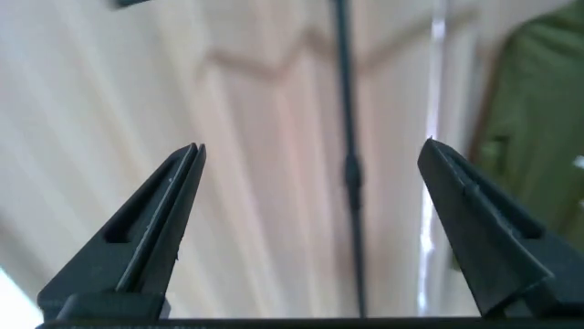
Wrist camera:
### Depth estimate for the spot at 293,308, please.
Roughly 0.844 metres.

